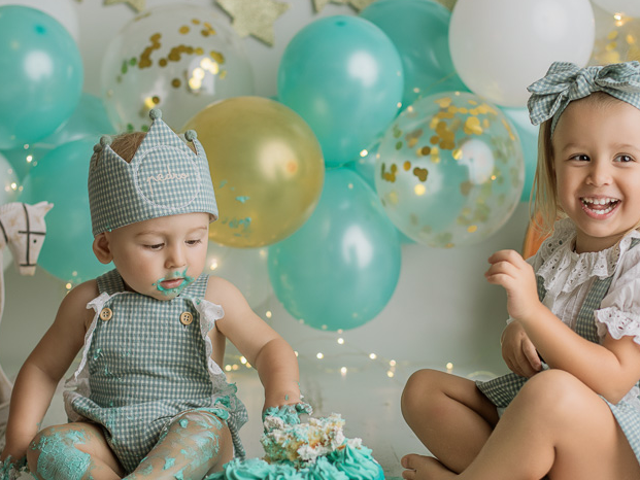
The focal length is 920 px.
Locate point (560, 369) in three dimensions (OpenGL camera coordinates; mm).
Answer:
(437, -235, -1673)

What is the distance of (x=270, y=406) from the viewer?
1.81 m

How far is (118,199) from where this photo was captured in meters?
1.85

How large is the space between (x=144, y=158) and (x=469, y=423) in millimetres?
862

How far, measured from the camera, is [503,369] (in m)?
3.16

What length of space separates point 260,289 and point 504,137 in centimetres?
88

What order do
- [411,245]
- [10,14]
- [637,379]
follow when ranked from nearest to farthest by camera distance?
[637,379], [10,14], [411,245]

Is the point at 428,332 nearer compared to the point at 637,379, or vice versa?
the point at 637,379

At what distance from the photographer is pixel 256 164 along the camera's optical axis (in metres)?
2.33

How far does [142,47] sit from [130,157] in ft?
2.59

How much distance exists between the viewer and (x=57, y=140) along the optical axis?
278cm

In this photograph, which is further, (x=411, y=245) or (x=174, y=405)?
(x=411, y=245)

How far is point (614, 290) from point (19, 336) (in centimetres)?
214

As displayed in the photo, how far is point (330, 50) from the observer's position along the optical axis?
252cm

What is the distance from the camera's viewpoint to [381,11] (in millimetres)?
2817

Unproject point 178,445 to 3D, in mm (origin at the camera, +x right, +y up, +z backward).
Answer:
(-272, -396, -1767)

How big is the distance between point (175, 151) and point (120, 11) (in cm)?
138

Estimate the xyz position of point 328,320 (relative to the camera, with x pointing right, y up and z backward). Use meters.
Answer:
(0.02, -0.23, -2.65)

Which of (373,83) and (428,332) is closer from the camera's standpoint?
(373,83)

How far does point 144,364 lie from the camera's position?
6.39 feet

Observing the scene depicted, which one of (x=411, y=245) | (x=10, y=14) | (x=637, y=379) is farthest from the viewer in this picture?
(x=411, y=245)

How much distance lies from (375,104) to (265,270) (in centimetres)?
64

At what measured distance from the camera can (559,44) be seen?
248 cm
